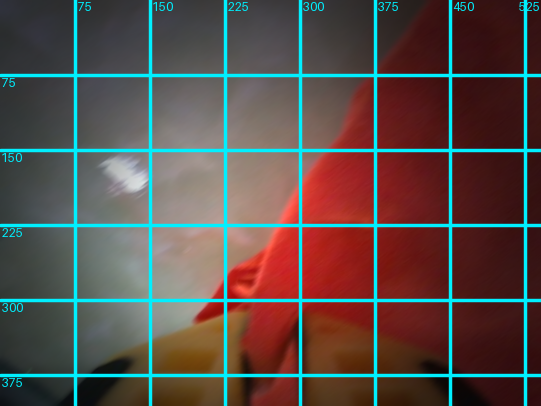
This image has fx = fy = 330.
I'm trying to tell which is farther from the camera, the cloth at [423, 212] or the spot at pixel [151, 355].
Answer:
the cloth at [423, 212]
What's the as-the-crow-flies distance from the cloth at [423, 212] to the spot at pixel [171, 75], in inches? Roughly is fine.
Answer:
3 inches
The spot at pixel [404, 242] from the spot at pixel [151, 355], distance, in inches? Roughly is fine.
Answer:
3 inches
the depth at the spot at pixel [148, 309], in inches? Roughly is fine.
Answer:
4 inches
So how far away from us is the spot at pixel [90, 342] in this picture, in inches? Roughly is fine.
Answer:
4 inches
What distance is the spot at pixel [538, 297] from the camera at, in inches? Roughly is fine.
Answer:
4 inches
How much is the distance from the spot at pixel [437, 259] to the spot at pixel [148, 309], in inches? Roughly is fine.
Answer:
4 inches
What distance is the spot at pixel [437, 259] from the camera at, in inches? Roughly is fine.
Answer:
4 inches
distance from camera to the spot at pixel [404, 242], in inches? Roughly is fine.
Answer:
4 inches
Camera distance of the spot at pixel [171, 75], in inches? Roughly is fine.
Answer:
3 inches
